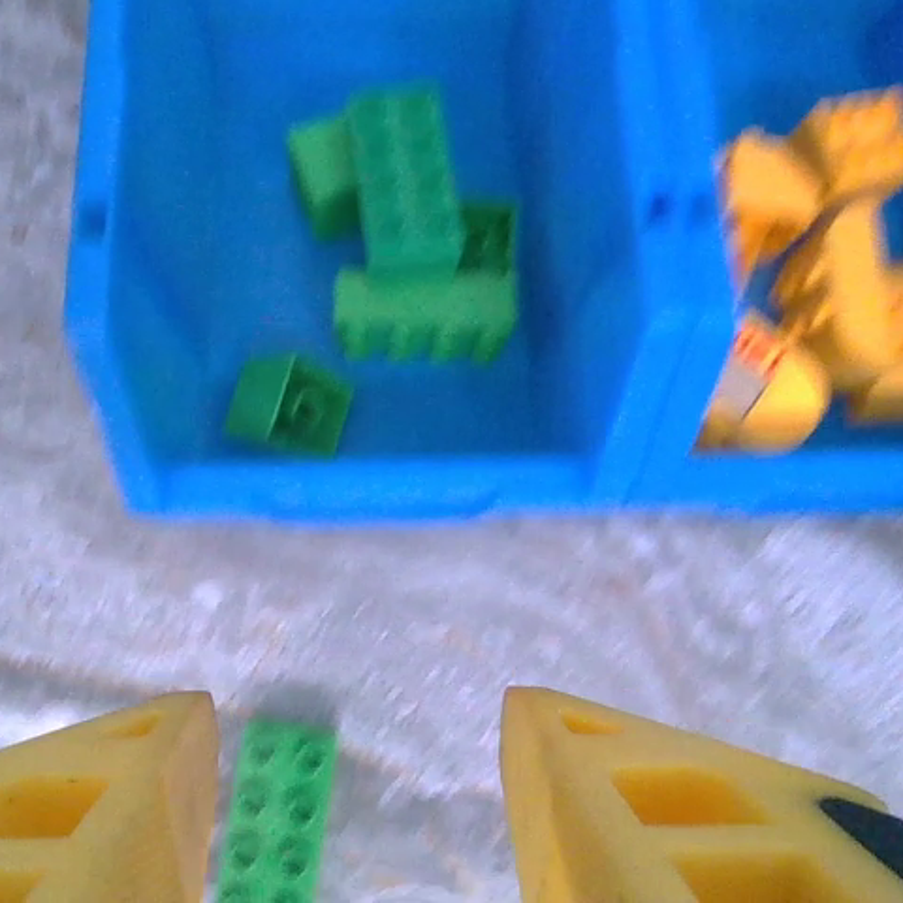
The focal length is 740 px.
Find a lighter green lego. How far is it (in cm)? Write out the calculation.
Pixel: (412, 224)
Edge pixels: (395, 91), (418, 272)
Size in pixels = sqrt((418 - 395)^2 + (272 - 91)^2) = 182 px
Real size ≈ 6.6 cm
Distance from the camera = focal length * real size / size in pixels = 740 * 6.6 / 182 = 26.8 cm
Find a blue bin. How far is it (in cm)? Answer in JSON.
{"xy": [759, 61], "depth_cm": 31.3}
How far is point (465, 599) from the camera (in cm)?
27.2
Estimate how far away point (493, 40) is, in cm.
31.8
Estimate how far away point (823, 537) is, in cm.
27.4
